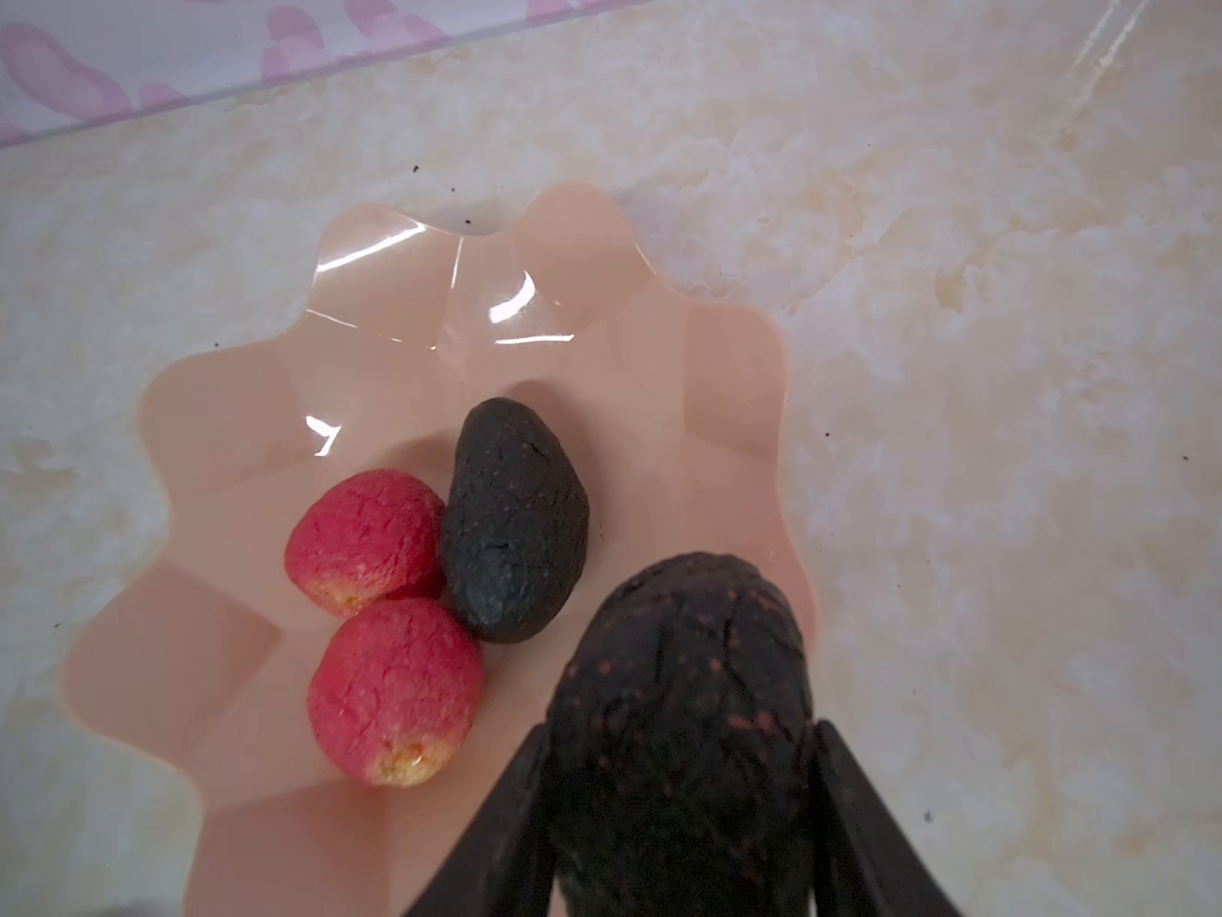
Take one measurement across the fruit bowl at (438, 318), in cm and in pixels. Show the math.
Physical span ≈ 25.2 cm
Edges: (98, 734), (764, 315)
Span in the image = √((764 - 98)² + (734 - 315)²) = 787 px
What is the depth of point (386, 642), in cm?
16.2
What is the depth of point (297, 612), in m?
0.208
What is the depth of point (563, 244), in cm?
21.4
